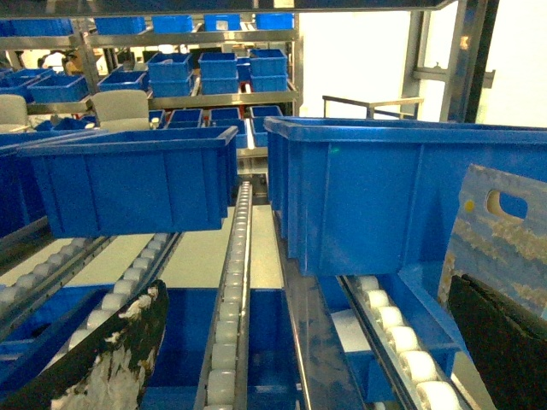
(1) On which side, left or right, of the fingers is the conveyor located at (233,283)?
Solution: Left.
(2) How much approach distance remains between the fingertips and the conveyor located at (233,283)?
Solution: 27.1 cm.
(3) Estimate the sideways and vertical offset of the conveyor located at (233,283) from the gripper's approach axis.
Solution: 6.9 cm left and 24.4 cm down.
